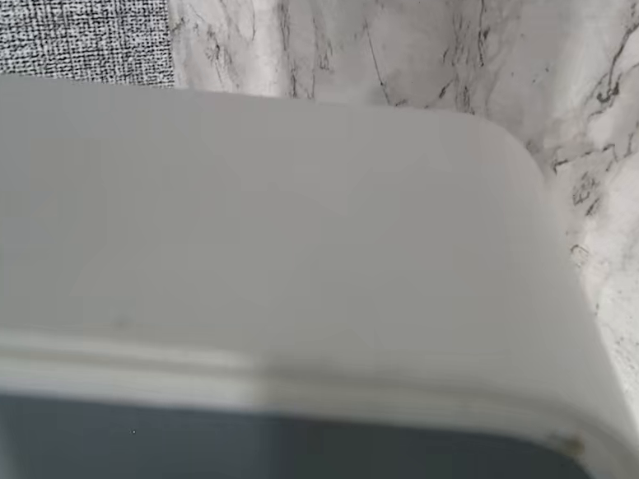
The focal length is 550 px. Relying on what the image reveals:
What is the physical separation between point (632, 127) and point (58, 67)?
1.467ft

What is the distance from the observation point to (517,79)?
20.9 centimetres

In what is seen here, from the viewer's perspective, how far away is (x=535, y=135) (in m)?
0.209

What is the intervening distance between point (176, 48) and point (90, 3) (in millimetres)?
68

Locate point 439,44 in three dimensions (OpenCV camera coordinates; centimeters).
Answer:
(5.5, -8.3, 23.7)

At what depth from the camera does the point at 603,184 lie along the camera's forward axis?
0.628 feet

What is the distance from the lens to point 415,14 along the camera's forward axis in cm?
24.4

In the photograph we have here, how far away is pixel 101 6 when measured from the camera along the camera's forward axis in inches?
17.91

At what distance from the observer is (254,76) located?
384mm

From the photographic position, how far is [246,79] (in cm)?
39.3

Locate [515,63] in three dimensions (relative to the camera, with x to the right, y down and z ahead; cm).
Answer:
(8.0, -6.6, 20.7)

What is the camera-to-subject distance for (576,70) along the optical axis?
0.612ft

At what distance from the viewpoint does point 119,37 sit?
1.578 ft

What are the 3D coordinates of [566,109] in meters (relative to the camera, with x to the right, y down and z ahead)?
(0.094, -0.046, 0.195)
